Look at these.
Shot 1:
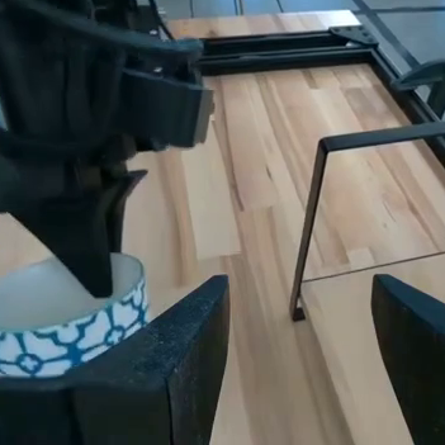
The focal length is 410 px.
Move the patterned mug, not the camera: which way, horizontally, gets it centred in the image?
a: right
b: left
a
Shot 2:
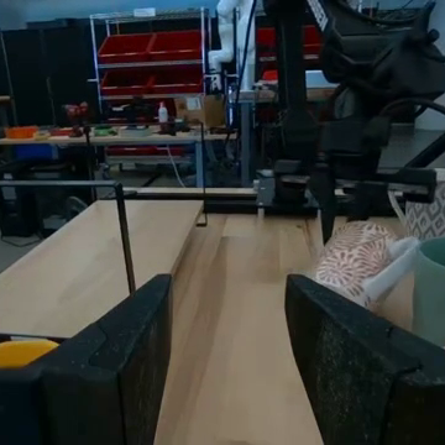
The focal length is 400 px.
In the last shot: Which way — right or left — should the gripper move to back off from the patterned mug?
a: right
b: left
b
